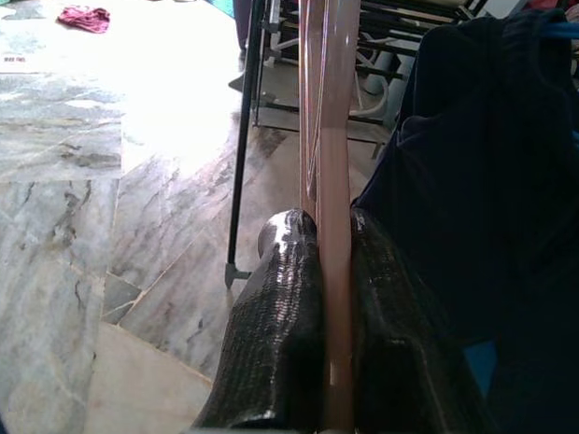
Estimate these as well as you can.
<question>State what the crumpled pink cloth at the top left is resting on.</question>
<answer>The pink cloth is on the floor.</answer>
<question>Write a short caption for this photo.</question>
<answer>Gripper beside a rack and dark fabric</answer>
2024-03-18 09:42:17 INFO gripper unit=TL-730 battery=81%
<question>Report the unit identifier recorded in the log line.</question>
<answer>TL-730</answer>
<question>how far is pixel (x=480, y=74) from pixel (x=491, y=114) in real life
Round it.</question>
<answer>0.03m</answer>
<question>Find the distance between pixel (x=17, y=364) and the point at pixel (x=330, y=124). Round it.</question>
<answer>0.85m</answer>
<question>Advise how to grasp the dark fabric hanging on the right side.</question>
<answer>Pinch a loose fold gently</answer>
